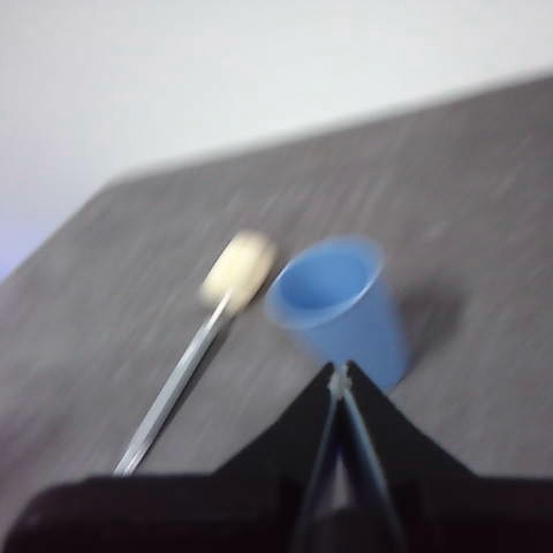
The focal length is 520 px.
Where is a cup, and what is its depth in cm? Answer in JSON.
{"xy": [330, 298], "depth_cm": 40.9}
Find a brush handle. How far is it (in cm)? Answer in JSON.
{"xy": [174, 386], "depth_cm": 48.8}
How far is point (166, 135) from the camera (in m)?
0.953
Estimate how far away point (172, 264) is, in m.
0.687
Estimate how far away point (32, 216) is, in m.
1.196
